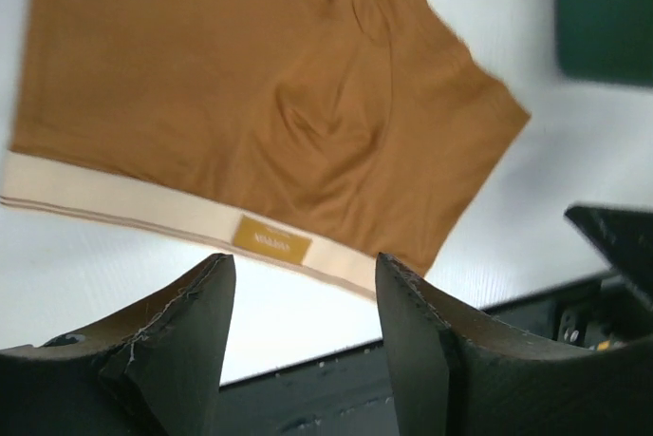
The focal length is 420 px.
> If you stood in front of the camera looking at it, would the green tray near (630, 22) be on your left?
yes
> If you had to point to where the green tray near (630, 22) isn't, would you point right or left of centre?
left
